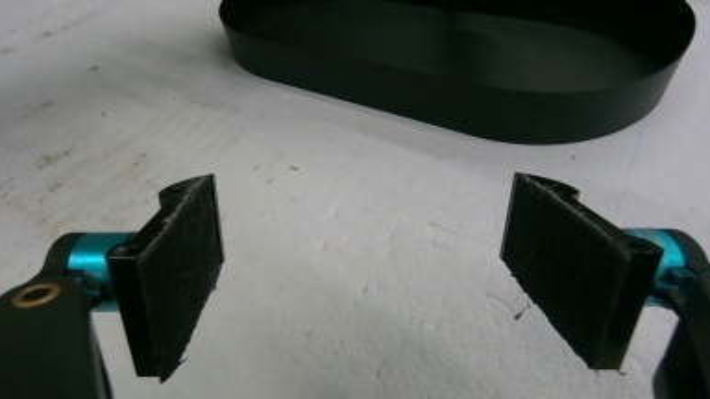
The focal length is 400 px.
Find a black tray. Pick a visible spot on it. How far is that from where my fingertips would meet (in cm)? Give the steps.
Where the fingertips would meet: pixel (362, 244), depth ≈ 11.2 cm
Black tray: pixel (457, 84), depth ≈ 19.2 cm
Ahead = object depth − fingertip depth = 19.2 − 11.2 = 8.0 cm
Right of the fingertips ≈ 5.2 cm
Down from the fingertips ≈ -7.2 cm
Total distance = √(ahead² + right² + down²) = √(8.0² + 5.2² + (-7.2)²) = 12.0 cm
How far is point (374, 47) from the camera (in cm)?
28.2
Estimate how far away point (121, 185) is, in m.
0.218
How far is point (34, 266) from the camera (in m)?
0.187
